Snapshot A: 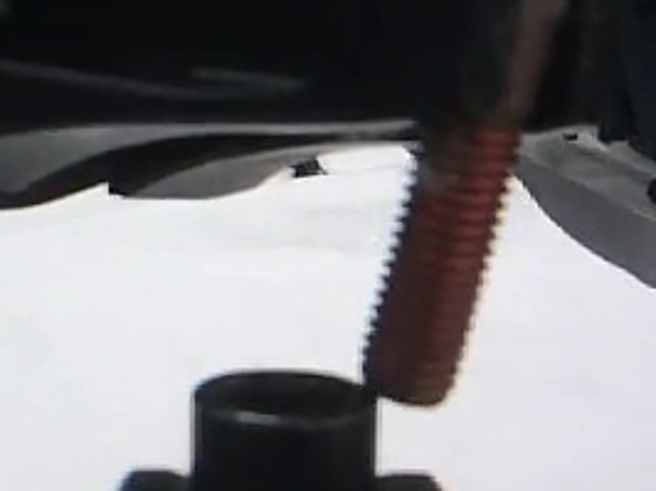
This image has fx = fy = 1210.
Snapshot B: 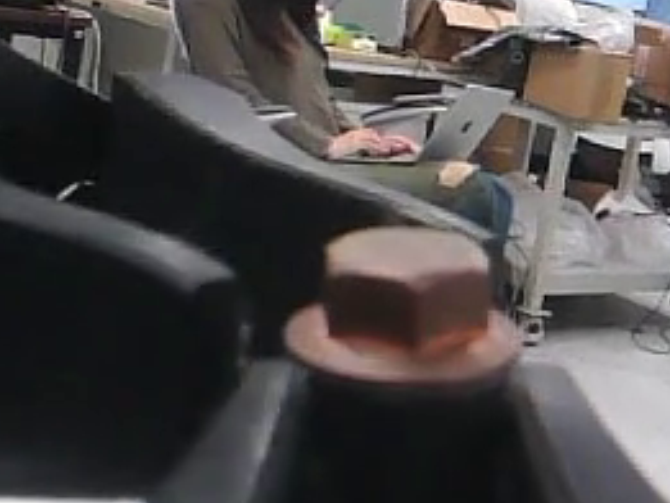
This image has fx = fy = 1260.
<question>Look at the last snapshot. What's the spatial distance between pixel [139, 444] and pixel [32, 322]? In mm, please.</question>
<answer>17 mm</answer>
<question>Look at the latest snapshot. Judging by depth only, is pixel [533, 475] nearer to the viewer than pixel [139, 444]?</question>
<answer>yes</answer>
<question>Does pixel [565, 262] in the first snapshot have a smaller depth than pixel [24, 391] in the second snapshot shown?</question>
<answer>no</answer>
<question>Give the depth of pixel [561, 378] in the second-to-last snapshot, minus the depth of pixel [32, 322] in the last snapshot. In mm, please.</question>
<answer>398 mm</answer>
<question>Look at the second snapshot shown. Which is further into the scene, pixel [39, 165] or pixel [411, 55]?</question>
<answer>pixel [411, 55]</answer>
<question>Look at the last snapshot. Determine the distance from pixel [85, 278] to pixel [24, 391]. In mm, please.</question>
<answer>14 mm</answer>
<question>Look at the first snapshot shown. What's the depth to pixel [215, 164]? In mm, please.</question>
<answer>153 mm</answer>
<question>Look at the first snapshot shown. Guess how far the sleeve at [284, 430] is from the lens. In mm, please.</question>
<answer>104 mm</answer>
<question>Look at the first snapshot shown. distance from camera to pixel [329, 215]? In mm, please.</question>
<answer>682 mm</answer>
